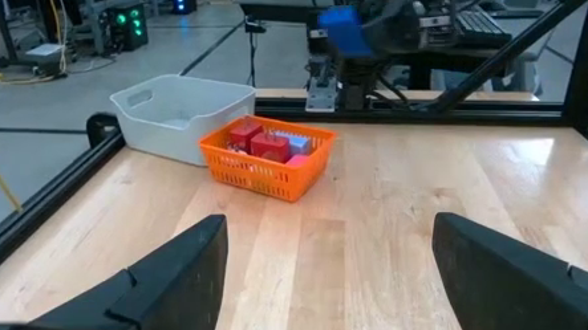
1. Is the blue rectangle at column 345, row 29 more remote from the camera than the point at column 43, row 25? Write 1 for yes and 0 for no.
0
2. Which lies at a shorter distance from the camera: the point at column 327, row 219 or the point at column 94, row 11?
point at column 327, row 219
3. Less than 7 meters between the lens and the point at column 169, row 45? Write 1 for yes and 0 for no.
1
